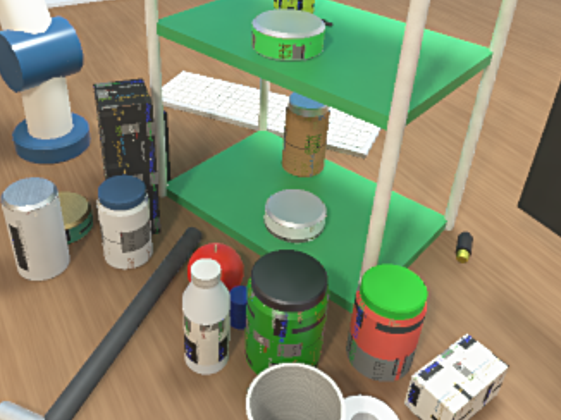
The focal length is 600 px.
nearer to lens (the keyboard at (243, 111) / the box at (455, 386)) - The box
nearer to lens (the surface at (365, 178) / the bottle at (205, 319)) - The bottle at (205, 319)
nearer to lens (the surface at (193, 47) / the surface at (332, 386)) - The surface at (332, 386)
nearer to lens (the surface at (444, 186) / the surface at (463, 88)) - The surface at (444, 186)
